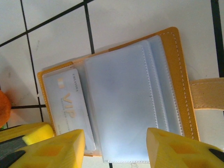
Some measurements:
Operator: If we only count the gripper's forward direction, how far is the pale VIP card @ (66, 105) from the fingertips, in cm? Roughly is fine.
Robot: 6 centimetres.
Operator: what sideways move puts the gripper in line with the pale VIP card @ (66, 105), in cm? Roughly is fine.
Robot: Left 5 centimetres.
